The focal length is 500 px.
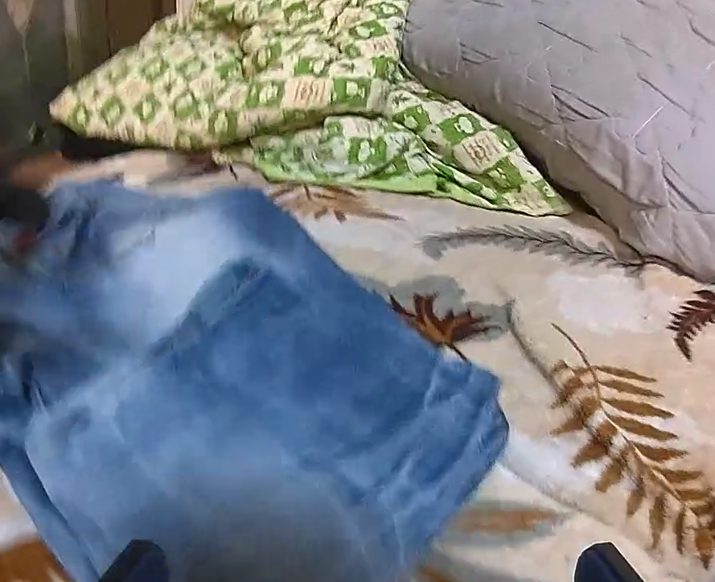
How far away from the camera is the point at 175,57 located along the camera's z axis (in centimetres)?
59.9

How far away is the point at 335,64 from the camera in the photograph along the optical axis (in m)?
0.540

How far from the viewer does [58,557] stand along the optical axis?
0.161 m

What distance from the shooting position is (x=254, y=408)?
0.200 meters

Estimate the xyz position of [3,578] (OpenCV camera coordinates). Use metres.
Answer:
(-0.162, 0.116, 0.151)

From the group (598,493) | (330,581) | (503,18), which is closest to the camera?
(330,581)

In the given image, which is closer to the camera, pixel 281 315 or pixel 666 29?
pixel 281 315

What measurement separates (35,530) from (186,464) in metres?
0.093

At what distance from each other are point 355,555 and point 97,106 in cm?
67.1

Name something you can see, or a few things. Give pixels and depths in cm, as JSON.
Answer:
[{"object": "blanket", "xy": [639, 516], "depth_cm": 19.8}, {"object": "pillow", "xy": [639, 89], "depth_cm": 41.5}, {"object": "pants", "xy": [231, 411], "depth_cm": 19.8}, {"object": "quilt", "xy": [279, 73], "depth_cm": 52.5}]

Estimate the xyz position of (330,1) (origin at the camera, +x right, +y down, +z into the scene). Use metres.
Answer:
(-0.039, -0.418, 0.619)

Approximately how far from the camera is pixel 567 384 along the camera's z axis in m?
0.278

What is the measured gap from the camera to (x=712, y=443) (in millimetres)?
242

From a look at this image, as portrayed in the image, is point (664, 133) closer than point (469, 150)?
Yes

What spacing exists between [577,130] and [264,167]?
328 mm

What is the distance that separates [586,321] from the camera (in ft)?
1.116

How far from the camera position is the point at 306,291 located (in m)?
0.257

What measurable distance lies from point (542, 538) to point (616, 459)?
0.073m
